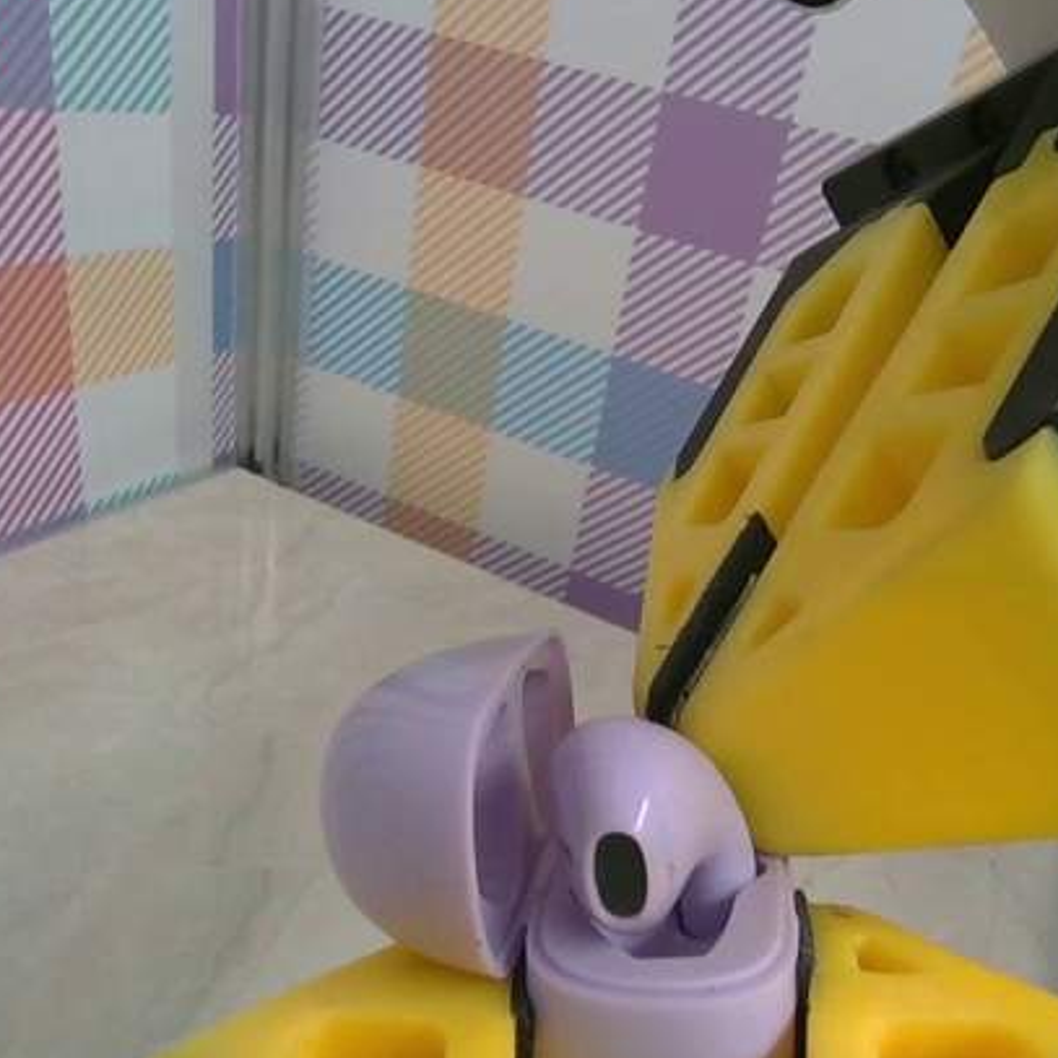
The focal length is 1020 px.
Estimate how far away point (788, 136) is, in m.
0.63
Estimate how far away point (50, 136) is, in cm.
61.3
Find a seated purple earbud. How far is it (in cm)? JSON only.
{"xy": [648, 822], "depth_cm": 7.2}
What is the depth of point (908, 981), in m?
0.07
